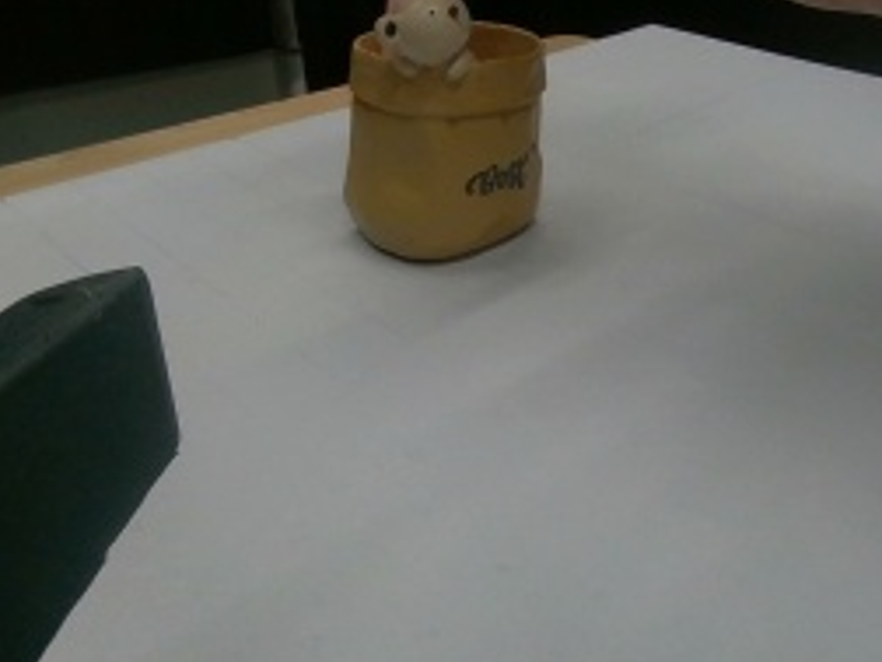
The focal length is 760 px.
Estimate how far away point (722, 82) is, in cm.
53.6
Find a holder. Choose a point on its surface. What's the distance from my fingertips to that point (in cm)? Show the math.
Where the fingertips would meet: pixel (546, 311), depth ~ 10.8 cm
Holder: pixel (446, 169), depth ~ 28.7 cm
Forward = object depth - fingertip depth = 28.7 - 10.8 = 17.9 cm
Right of the fingertips ~ -3.0 cm
Down from the fingertips ~ -6.1 cm
Distance = sqrt(forward**2 + right**2 + down**2) = sqrt(17.9**2 + (-3.0)**2 + (-6.1)**2) = 19.1 cm
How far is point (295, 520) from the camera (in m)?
0.196
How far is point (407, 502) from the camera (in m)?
0.202
